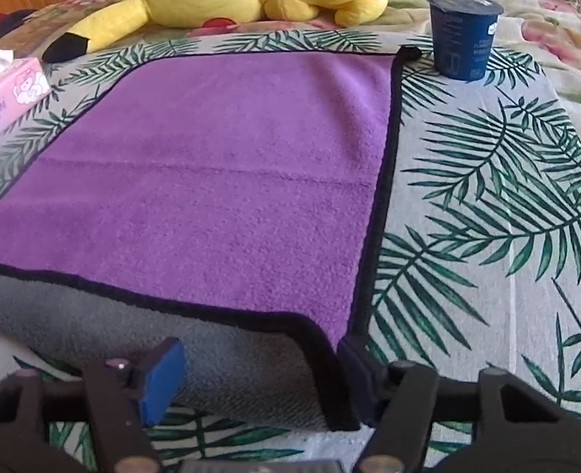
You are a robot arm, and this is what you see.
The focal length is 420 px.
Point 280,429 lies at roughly fourteen centimetres from the camera.
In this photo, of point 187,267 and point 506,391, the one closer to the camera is point 506,391.
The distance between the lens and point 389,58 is thirty-four centimetres.
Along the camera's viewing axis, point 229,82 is thirty-four centimetres out.
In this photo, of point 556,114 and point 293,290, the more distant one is point 556,114.
